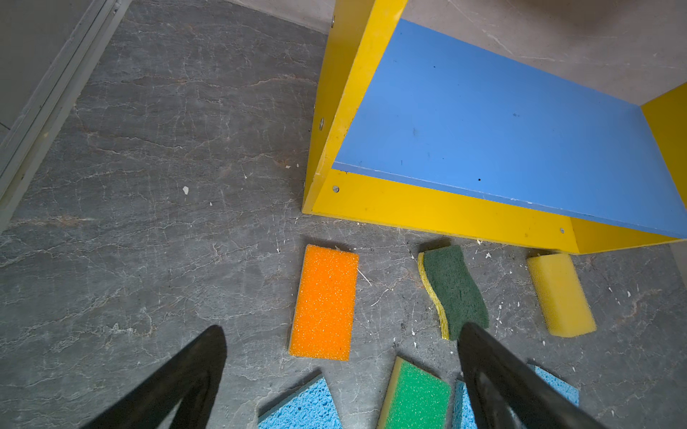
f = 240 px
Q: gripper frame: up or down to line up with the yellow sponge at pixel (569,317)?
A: down
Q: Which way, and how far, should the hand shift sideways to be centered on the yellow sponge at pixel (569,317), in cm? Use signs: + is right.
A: +34.0
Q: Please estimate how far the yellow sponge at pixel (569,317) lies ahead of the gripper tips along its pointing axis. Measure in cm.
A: 18.7
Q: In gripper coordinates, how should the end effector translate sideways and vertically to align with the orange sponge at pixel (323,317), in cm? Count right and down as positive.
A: (-2.3, +14.6)
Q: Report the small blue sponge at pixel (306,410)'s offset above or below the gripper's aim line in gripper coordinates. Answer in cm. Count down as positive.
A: +20.7
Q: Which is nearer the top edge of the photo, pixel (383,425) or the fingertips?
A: the fingertips
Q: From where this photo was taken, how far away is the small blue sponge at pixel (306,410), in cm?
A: 25.3
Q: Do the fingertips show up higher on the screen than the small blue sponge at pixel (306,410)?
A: yes
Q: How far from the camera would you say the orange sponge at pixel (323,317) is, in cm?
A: 27.8
